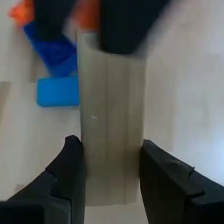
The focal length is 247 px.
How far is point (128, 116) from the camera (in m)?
0.09
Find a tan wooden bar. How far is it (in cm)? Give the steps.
Position in the image: (109, 113)
Edges: (81, 118), (143, 116)
Apparent size = sqrt((143 - 81)^2 + (118 - 116)^2) = 62 px
Real size: about 2.3 cm
Distance from the camera = focal length * real size / apparent size = 247 * 2.3 / 62 = 9.2 cm
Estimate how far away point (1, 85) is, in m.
0.26
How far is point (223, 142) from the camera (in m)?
0.19
